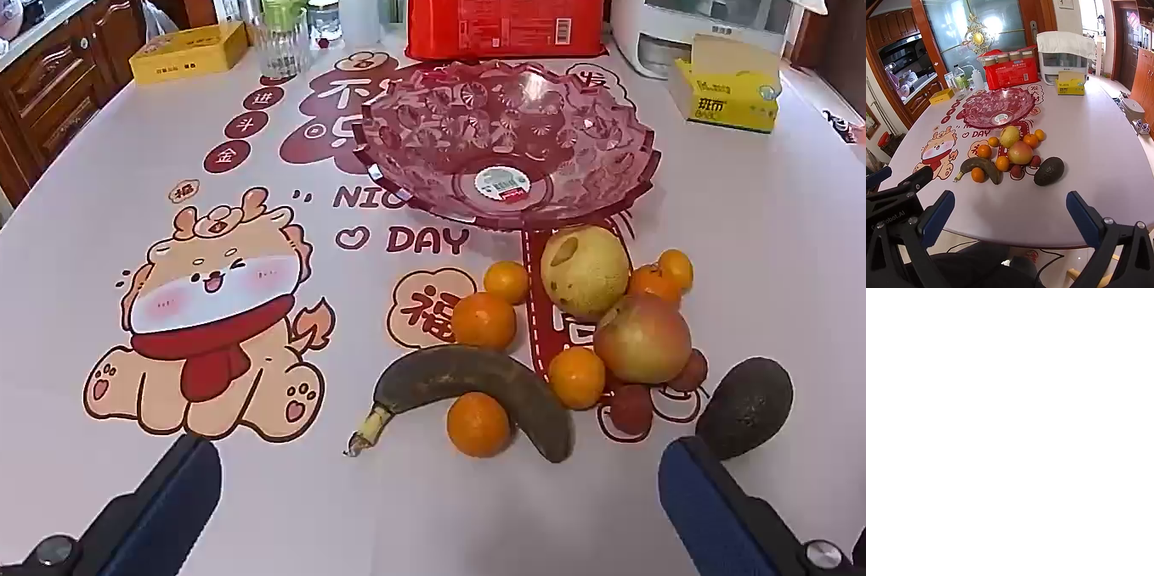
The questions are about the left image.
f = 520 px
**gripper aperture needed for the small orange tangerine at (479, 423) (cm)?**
around 4.3cm

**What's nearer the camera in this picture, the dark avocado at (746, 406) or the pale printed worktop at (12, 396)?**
the dark avocado

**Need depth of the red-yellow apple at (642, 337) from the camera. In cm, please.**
around 31.6cm

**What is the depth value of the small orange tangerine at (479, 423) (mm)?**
around 311mm

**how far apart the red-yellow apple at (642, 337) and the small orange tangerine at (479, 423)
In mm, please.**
around 118mm

